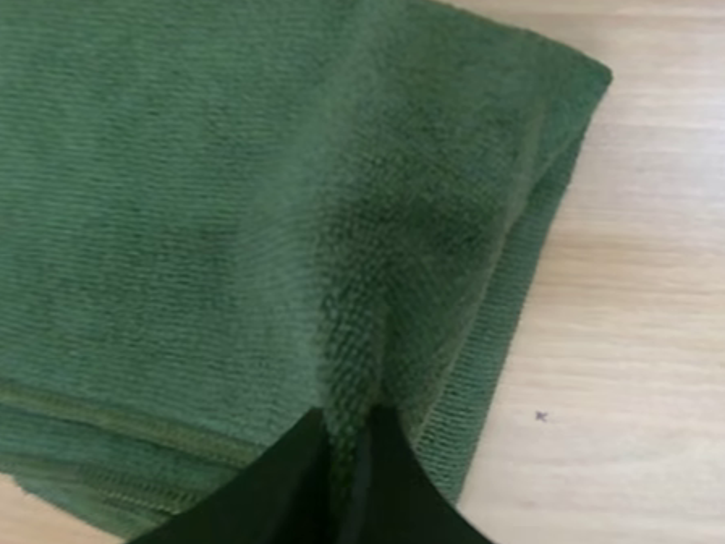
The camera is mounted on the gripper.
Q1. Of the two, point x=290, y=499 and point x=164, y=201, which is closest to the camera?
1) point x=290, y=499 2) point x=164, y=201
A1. 1)

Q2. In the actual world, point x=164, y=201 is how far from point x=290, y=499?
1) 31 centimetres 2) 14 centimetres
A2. 2)

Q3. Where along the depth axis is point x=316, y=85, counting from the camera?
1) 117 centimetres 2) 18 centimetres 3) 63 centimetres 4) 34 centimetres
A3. 2)

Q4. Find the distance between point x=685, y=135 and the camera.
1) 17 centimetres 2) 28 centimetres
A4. 1)

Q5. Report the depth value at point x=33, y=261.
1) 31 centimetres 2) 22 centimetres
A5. 2)

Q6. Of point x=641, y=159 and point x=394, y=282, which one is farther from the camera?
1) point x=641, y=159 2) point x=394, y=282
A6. 1)

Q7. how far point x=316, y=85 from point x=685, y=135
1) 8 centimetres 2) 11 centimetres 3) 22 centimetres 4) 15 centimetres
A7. 2)

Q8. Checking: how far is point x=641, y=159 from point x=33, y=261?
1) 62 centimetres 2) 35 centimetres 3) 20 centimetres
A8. 3)

